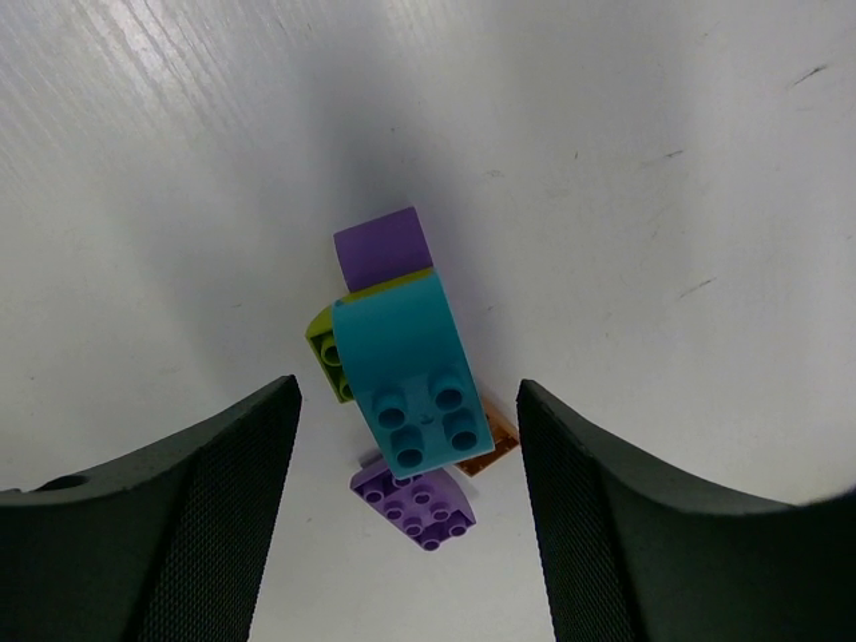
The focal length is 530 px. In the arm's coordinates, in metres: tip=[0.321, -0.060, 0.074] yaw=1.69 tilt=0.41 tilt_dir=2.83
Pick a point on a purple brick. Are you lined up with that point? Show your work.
Purple brick: at (379, 250)
Where the gripper would land: (405, 386)
Gap right in the image ~ -0.002 m
Gap up in the image ~ 0.019 m
Image right, in the arm's axes = (cos(yaw), sin(yaw)) = (cos(1.69), sin(1.69)) = (-0.119, 0.993)
Image up, in the arm's axes = (-sin(yaw), cos(yaw)) = (-0.993, -0.119)
Move = gap right * image right + gap up * image up = -0.002 * (-0.119, 0.993) + 0.019 * (-0.993, -0.119) = (-0.019, -0.004) m
Goal = tip + move = (0.321, -0.060) + (-0.019, -0.004) = (0.302, -0.064) m
Length of the move = sqrt((-0.019)**2 + (-0.004)**2) = 0.019 m
Lined up (within 0.02 m)? 0.019 < 0.02, so yes
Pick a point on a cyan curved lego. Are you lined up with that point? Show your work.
Cyan curved lego: at (403, 357)
Where the gripper would land: (405, 386)
Gap right in the image ~ -0.001 m
Gap up in the image ~ 0.014 m
Image right, in the arm's axes = (cos(yaw), sin(yaw)) = (cos(1.69), sin(1.69)) = (-0.119, 0.993)
Image up, in the arm's axes = (-sin(yaw), cos(yaw)) = (-0.993, -0.119)
Move = gap right * image right + gap up * image up = -0.001 * (-0.119, 0.993) + 0.014 * (-0.993, -0.119) = (-0.014, -0.003) m
Goal = tip + move = (0.321, -0.060) + (-0.014, -0.003) = (0.307, -0.063) m
Length of the move = sqrt((-0.014)**2 + (-0.003)**2) = 0.014 m
Lined up (within 0.02 m)? 0.014 < 0.02, so yes
